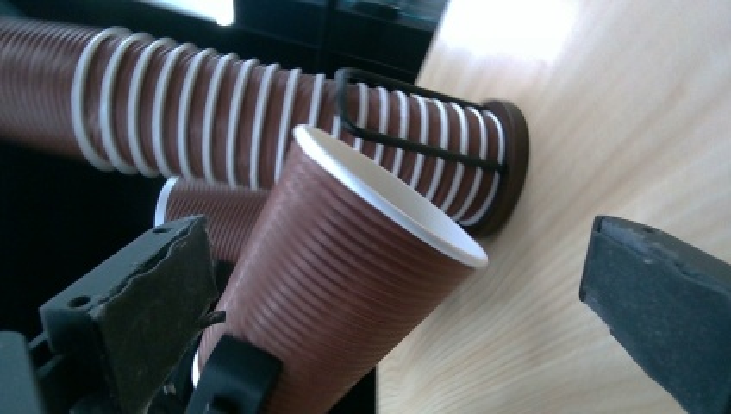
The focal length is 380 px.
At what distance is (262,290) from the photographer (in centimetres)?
12.8

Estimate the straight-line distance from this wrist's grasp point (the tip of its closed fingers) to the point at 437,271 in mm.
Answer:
21

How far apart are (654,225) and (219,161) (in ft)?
0.735

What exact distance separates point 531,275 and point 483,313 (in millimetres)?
63

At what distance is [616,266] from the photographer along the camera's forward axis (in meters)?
0.078

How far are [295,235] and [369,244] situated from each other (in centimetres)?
2.5

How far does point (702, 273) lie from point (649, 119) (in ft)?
0.415

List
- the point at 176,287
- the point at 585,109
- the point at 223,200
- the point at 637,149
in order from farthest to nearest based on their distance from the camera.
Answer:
the point at 223,200, the point at 585,109, the point at 637,149, the point at 176,287

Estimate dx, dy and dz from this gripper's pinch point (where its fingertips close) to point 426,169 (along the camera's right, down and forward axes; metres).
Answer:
(0.031, -0.030, 0.129)

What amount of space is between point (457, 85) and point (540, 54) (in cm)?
14.4

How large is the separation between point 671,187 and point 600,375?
85 millimetres

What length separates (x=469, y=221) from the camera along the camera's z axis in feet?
0.902

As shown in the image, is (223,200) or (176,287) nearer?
(176,287)

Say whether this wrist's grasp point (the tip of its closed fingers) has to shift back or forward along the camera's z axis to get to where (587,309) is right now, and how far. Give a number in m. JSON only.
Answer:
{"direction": "forward", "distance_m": 0.064}

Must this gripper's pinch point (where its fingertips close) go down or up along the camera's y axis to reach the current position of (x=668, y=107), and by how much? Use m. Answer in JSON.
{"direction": "up", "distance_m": 0.047}

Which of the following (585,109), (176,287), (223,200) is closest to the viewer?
(176,287)

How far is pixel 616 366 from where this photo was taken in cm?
15.6

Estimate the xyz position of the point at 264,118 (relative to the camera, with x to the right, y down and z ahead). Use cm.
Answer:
(-6.0, -5.3, 22.4)

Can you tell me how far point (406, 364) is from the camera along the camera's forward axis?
1.403 feet

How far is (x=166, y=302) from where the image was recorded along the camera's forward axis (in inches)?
2.68

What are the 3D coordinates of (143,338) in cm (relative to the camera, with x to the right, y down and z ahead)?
(-3.7, 2.2, 6.2)

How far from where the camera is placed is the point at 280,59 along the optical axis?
1411 millimetres

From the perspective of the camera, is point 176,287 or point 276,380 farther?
point 276,380

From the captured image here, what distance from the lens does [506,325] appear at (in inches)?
9.45

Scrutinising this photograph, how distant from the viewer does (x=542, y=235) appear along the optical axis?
0.717 ft

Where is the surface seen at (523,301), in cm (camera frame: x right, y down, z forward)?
(9.6, 5.7, 22.6)

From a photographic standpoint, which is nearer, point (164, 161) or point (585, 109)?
point (585, 109)
